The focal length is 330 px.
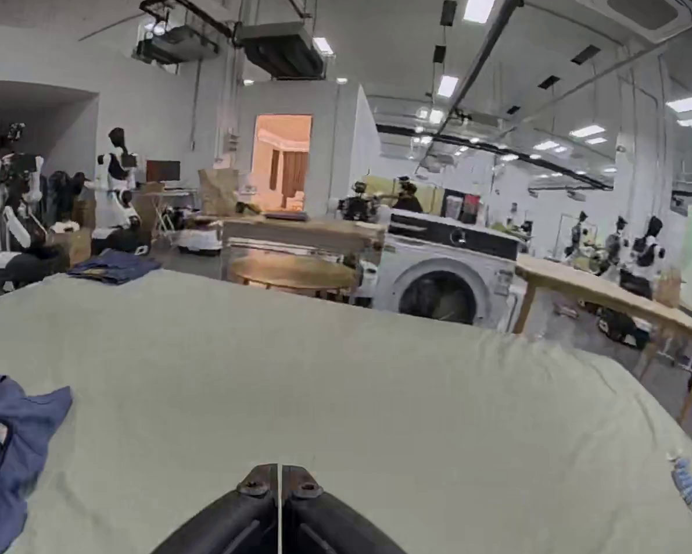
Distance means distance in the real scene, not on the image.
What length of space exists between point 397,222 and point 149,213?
13.116 feet

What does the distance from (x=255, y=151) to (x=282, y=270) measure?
5.473m

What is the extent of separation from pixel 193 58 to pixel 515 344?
665.8 centimetres

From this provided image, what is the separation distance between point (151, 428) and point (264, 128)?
23.390 ft

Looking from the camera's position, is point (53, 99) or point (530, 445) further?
point (53, 99)

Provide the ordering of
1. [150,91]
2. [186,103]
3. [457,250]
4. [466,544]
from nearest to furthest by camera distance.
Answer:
[466,544] < [457,250] < [150,91] < [186,103]

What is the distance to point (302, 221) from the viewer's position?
1629 mm

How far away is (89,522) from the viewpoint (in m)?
0.190

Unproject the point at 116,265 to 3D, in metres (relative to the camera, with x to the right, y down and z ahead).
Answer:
(-0.749, -0.059, 0.913)

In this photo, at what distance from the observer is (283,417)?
0.442 m

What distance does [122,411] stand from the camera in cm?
36.2

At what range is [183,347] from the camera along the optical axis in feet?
1.873

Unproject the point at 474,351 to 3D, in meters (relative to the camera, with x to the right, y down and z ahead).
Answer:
(0.331, 0.178, 0.794)

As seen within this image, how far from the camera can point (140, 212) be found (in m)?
3.983

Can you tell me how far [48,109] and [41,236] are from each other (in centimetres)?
353.6

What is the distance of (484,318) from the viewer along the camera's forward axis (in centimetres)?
140.2

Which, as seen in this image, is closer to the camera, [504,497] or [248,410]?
[504,497]

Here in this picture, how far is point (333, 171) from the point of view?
6.168m

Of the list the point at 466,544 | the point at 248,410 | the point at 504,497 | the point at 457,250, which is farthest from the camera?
the point at 457,250

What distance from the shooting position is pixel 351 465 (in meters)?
0.372

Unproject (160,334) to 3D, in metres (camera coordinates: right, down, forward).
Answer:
(-0.385, 0.114, 0.603)

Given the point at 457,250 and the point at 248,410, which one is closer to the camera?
the point at 248,410

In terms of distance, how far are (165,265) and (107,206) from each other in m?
1.173
